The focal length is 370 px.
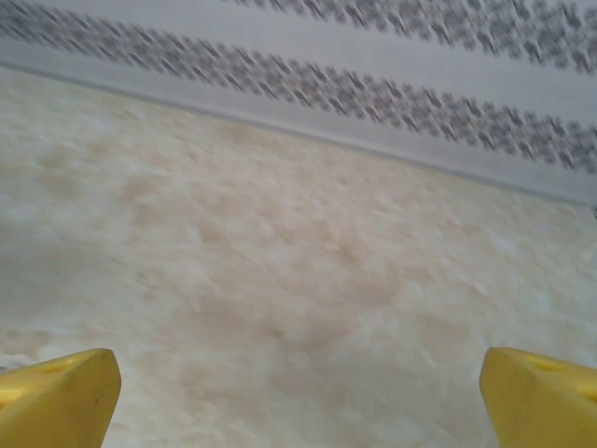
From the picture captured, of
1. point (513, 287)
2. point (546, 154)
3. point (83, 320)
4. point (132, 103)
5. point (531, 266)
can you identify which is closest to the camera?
point (83, 320)

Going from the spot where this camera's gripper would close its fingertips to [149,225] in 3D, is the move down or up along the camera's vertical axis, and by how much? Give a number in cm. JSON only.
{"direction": "up", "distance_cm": 3.8}

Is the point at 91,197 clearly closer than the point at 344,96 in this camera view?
Yes

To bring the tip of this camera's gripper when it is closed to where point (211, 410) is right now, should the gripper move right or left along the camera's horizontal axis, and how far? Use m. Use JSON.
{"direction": "left", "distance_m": 0.071}

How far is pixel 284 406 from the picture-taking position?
30.3 cm

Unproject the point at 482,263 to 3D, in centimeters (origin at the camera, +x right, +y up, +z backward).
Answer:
(22.4, -4.3, -44.4)

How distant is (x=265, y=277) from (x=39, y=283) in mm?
224

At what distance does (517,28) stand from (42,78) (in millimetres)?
765

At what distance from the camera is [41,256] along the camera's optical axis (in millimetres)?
383

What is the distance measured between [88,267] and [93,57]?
1.544 ft

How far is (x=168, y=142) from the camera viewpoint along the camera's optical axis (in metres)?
0.553

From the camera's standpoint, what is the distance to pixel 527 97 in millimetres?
511

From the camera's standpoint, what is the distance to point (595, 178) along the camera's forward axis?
55.7 centimetres

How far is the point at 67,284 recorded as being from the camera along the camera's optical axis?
363mm

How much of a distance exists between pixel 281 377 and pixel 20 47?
0.781 metres

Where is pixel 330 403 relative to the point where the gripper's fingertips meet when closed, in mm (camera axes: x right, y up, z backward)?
(26, -113, -216)

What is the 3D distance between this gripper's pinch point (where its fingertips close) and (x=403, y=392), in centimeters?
27.0

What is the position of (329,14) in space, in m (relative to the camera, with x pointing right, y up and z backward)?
(0.044, 0.300, -0.511)

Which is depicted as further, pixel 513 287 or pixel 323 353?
pixel 513 287

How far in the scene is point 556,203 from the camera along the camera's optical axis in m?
0.549

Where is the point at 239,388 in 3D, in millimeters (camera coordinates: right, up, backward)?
(-50, -136, -310)

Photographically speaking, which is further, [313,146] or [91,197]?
[313,146]

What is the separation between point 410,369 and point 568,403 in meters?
0.296

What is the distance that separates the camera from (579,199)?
0.582 m

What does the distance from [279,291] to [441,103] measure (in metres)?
0.382

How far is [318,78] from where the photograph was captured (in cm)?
57.4

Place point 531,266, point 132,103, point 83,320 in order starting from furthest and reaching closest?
1. point 132,103
2. point 531,266
3. point 83,320
